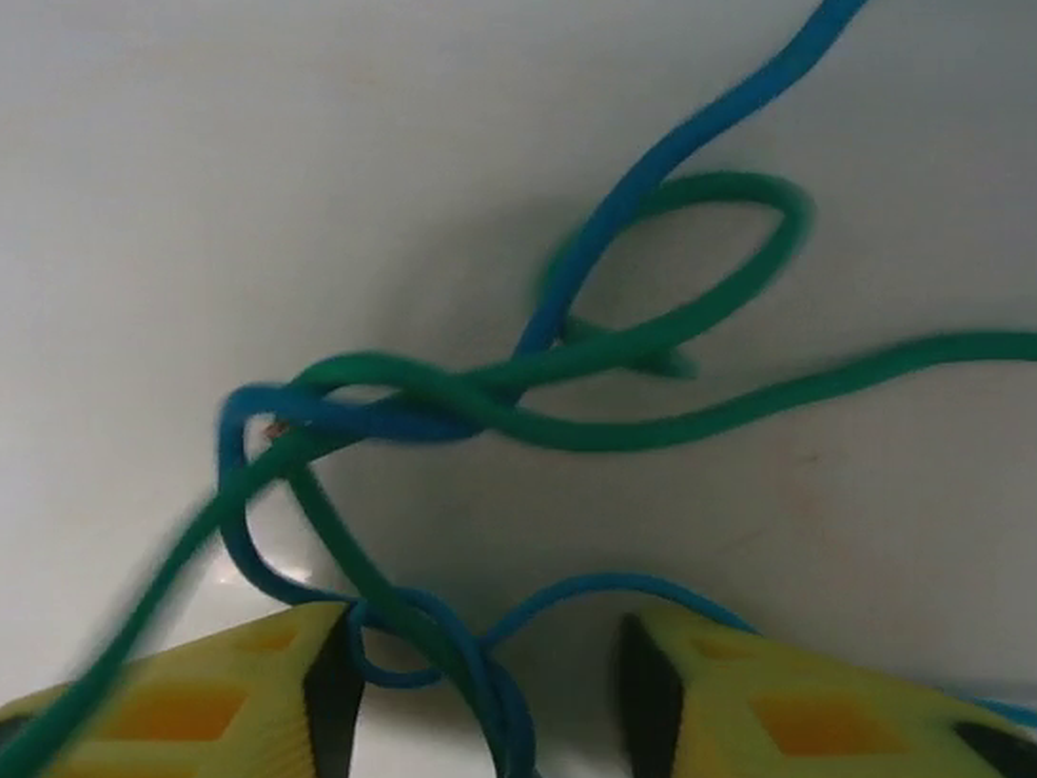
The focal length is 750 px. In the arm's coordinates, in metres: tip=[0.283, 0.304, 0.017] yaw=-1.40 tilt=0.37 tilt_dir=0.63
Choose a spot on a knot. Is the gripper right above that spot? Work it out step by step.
Knot: at (385, 408)
Going straight down, the gripper lands at: (494, 643)
Offset right in the picture ≈ -0.012 m
Offset up in the picture ≈ 0.031 m
Picture right, in the arm's axes = (cos(yaw), sin(yaw)) = (cos(-1.40), sin(-1.40)) = (0.170, -0.985)
Picture up, in the arm's axes = (-sin(yaw), cos(yaw)) = (0.985, 0.170)
Move = offset right * picture right + offset up * picture up = -0.012 * (0.170, -0.985) + 0.031 * (0.985, 0.170) = (0.028, 0.017) m
Goal = tip + move = (0.283, 0.304) + (0.028, 0.017) = (0.311, 0.321) m
Length of the move = sqrt(0.028^2 + 0.017^2) = 0.033 m
Lined up (within 0.02 m)? 0.033 >= 0.02, so no
